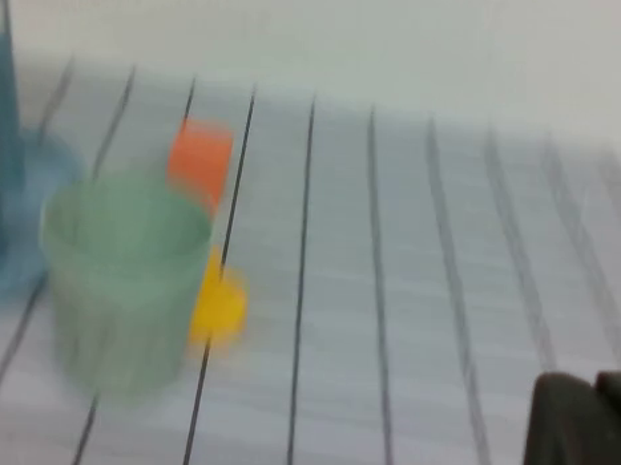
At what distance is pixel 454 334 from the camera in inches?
19.19

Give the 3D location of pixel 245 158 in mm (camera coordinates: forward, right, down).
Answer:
(588, -48, -55)

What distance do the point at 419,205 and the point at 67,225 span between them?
28.5cm

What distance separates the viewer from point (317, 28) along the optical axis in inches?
22.62

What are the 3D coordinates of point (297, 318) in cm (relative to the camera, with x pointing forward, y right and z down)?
(46.7, -0.8, 5.0)

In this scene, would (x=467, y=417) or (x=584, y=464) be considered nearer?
(x=584, y=464)

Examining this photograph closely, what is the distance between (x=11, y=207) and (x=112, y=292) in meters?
0.152

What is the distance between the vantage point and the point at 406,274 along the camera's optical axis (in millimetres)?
523

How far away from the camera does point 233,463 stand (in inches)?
14.94

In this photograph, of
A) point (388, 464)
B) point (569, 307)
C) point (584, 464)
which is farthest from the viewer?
point (569, 307)

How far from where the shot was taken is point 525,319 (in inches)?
20.25

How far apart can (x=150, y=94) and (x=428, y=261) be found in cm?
24.4

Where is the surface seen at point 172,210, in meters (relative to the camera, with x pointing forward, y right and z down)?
(0.411, -0.071, -0.011)

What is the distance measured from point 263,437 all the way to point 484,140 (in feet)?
1.231

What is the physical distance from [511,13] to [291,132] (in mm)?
181

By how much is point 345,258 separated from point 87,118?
21.6 centimetres

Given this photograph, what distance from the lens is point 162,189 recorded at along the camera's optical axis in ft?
1.346

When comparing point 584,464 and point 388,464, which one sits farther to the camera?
point 388,464

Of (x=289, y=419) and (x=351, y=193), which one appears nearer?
(x=289, y=419)

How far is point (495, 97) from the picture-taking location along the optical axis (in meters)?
0.611

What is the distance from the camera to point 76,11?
559 mm

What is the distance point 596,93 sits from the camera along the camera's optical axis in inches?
24.12

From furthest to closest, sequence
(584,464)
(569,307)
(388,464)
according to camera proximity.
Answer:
(569,307)
(388,464)
(584,464)
